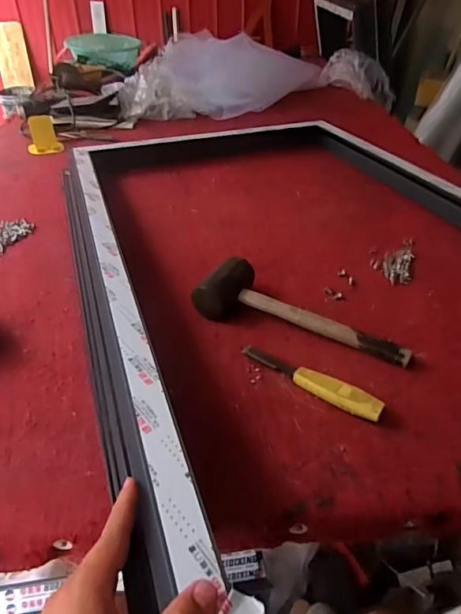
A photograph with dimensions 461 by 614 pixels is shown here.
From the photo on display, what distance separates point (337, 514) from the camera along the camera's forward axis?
439mm

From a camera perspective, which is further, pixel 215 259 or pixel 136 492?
pixel 215 259

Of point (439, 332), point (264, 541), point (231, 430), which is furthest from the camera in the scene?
point (439, 332)

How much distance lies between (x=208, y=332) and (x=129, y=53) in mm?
1701

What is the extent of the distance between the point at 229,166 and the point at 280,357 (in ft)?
2.225

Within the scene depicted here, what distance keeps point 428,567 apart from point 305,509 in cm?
88.7

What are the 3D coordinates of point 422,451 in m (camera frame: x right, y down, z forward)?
(0.208, 0.156, 0.487)

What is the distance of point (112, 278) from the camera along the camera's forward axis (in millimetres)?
615

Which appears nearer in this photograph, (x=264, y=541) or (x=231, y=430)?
(x=264, y=541)

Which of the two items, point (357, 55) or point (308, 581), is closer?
point (308, 581)

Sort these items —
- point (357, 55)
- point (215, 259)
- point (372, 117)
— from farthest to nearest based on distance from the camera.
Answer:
1. point (357, 55)
2. point (372, 117)
3. point (215, 259)

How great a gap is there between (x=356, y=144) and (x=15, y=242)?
0.787 m

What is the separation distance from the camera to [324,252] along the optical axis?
0.814 metres

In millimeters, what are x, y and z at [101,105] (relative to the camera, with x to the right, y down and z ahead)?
(-412, -643, 1436)

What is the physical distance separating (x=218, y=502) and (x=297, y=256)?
1.528 feet

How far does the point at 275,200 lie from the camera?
1.005 meters

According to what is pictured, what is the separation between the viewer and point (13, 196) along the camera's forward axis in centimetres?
100.2

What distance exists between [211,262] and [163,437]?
42.5 cm

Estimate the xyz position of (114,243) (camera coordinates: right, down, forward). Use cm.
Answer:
(-17.8, -9.7, 69.0)

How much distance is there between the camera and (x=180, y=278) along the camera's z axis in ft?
2.403

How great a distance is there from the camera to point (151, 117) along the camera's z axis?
1.445 metres

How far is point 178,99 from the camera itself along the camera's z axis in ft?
4.831

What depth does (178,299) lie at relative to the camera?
2.251ft
